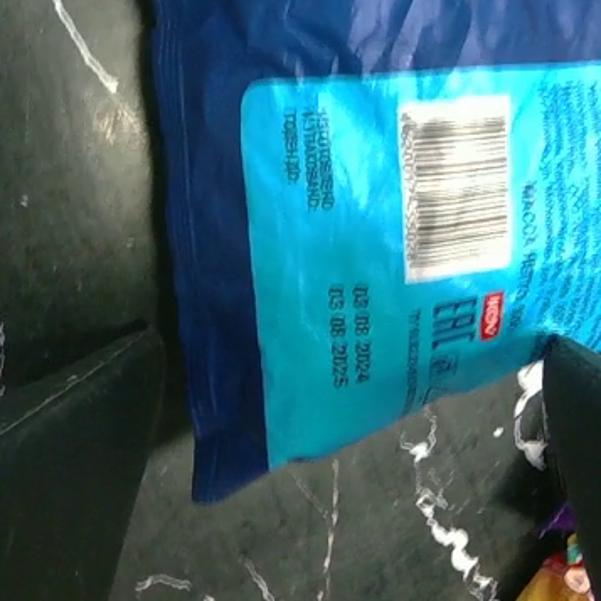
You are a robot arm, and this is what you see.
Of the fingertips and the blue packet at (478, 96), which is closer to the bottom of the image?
The fingertips.

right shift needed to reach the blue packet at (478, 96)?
Yes.

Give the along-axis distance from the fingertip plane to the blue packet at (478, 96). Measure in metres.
0.018 metres.

